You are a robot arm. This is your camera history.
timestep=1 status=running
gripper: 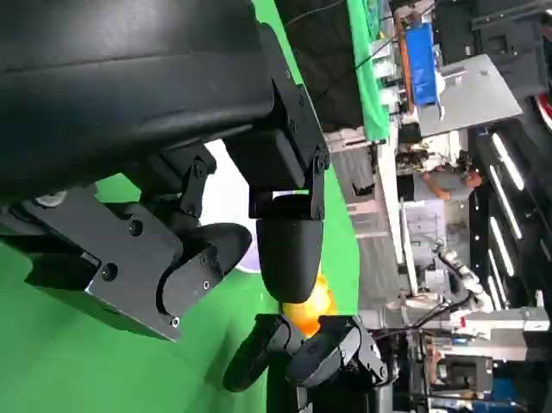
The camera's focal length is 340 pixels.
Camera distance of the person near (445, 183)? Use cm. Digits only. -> 397.9
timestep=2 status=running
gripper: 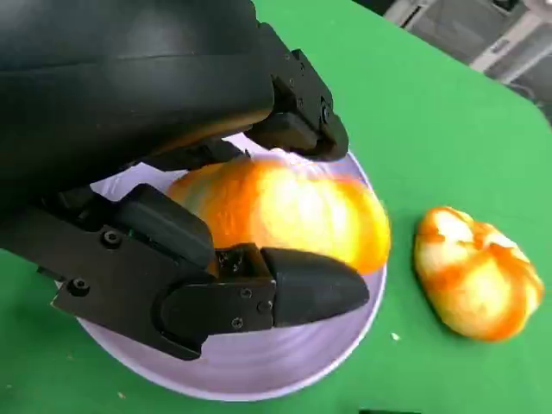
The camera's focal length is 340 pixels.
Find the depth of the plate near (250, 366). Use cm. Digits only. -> 16.6
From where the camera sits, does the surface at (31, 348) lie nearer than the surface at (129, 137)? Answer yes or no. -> No.
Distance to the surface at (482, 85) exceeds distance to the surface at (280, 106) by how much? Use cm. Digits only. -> 37.2
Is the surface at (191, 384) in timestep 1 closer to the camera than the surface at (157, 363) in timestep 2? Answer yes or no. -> No.
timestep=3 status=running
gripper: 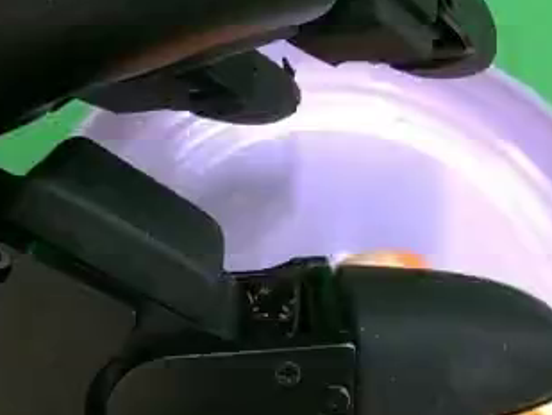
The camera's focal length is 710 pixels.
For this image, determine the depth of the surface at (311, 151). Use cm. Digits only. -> 24.0
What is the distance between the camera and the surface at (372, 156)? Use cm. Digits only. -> 24.5
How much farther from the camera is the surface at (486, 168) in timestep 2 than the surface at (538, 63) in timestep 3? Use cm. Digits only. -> 9.1
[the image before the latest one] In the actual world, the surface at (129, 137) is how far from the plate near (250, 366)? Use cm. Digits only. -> 13.9
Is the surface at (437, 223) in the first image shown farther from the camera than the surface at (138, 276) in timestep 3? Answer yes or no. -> Yes.
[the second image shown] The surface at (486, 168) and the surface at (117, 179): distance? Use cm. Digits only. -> 38.6
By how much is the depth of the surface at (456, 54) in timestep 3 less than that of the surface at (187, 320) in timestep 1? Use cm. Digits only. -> 8.3
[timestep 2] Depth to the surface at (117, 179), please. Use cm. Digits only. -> 18.6
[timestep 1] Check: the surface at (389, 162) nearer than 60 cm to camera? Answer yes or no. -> No.
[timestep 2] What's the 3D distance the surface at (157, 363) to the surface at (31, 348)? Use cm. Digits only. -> 5.3
